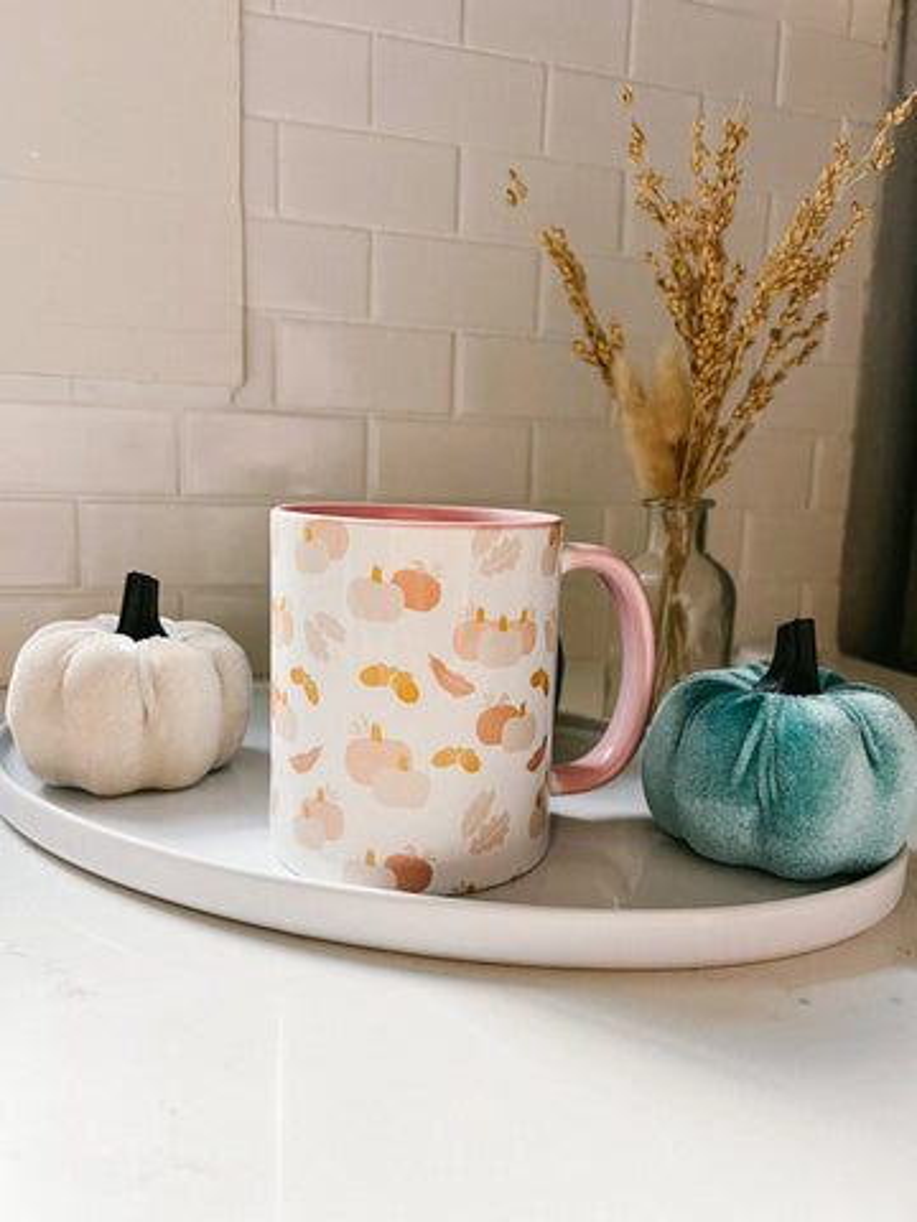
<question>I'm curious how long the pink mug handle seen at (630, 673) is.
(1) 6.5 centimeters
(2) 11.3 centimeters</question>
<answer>(1) 6.5 centimeters</answer>
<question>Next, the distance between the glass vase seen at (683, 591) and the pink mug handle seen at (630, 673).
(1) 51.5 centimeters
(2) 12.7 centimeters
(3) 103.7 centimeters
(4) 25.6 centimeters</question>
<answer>(2) 12.7 centimeters</answer>
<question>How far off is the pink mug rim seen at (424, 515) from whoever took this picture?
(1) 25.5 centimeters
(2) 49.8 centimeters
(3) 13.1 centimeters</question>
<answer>(2) 49.8 centimeters</answer>
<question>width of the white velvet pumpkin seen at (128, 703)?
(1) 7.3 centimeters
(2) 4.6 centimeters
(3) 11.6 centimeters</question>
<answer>(1) 7.3 centimeters</answer>
